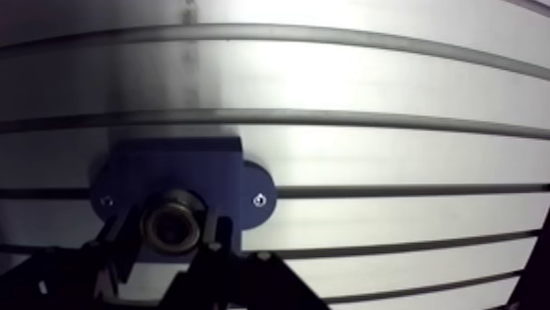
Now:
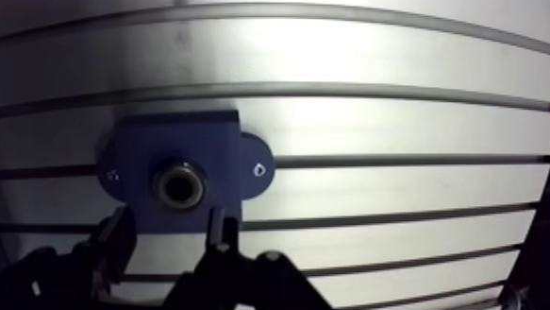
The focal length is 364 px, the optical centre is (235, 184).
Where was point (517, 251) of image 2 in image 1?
[517, 278]
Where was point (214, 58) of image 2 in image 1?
[219, 82]
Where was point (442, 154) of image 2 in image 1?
[448, 184]
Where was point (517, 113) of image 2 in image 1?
[523, 143]
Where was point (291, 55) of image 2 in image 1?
[299, 81]
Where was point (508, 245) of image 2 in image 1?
[507, 272]
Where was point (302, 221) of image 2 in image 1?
[303, 250]
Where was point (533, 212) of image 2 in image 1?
[534, 239]
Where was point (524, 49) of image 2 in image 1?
[533, 78]
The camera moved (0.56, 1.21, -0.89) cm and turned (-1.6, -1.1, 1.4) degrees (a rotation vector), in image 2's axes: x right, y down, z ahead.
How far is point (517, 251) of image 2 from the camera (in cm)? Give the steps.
In image 1: (517, 278)
Lens distortion: too large to triangulate
Depth by eye ≈ 29.3 cm
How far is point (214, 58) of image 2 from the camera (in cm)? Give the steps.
In image 1: (219, 82)
Lens distortion: too large to triangulate
Depth by eye ≈ 20.9 cm
